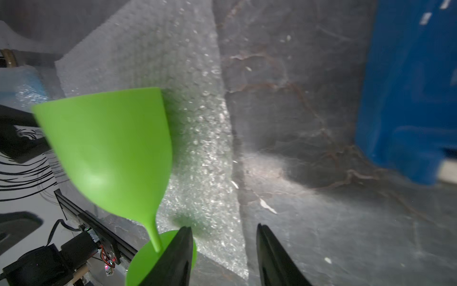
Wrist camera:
Prompt: To center the bubble wrap at x=153, y=46 on the gripper's axis, what sideways and vertical motion is required? Round it. Reply in plain English.
Response: Just 3 inches left and 4 inches up.

Prompt: How much reach is still needed along the approach axis to get level with the bubble wrap at x=153, y=46? Round it. Reply in plain English.
Response: 4 inches or so.

